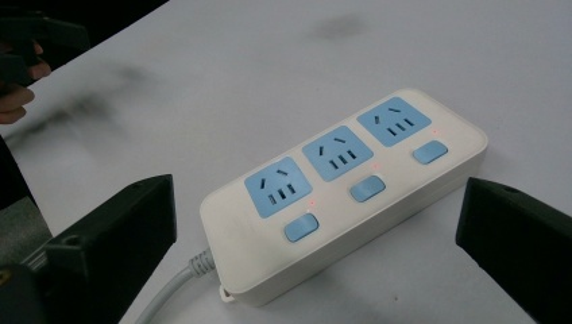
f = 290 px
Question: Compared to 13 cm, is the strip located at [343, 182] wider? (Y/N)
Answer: N

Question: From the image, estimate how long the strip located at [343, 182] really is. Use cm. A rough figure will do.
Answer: Approx. 18 cm

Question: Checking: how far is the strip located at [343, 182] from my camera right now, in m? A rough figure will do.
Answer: Approx. 0.17 m

